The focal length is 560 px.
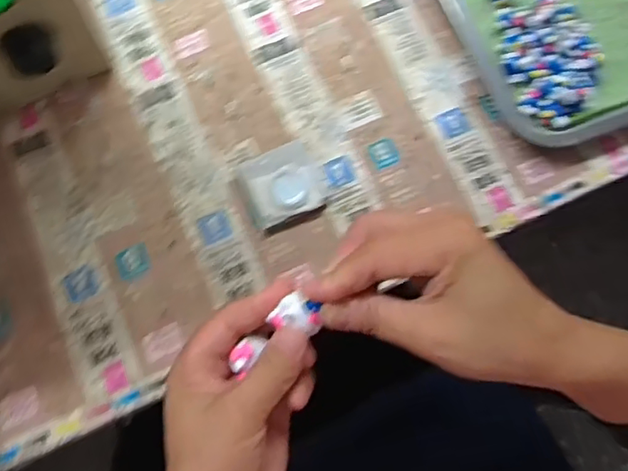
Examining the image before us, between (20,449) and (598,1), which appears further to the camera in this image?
(598,1)

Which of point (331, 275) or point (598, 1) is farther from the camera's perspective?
point (598, 1)

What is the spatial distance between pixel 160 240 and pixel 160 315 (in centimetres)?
4.9

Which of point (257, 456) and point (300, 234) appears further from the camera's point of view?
point (300, 234)

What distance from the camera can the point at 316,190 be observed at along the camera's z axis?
1.275 ft

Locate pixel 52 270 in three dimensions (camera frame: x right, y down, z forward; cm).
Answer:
(-17.7, 2.2, 36.7)

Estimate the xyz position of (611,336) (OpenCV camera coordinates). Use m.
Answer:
(0.146, 0.046, 0.310)

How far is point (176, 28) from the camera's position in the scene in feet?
1.299

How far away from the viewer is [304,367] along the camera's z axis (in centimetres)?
31.2

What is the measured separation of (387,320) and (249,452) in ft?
0.307

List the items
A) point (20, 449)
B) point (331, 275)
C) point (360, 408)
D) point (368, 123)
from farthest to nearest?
point (360, 408) > point (368, 123) > point (20, 449) > point (331, 275)

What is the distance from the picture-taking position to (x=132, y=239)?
0.373m

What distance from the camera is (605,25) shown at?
43.5 centimetres

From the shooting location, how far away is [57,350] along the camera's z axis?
1.196ft

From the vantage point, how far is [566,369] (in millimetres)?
287

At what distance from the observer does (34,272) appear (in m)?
0.365

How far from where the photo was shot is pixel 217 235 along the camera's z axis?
384 millimetres

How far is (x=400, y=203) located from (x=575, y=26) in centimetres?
18.9

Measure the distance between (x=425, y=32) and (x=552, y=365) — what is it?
258 millimetres

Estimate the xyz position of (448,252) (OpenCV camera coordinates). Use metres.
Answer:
(0.062, 0.006, 0.279)

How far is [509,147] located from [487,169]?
0.076ft

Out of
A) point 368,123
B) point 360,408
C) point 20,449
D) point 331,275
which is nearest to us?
point 331,275

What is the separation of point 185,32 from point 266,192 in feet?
0.460
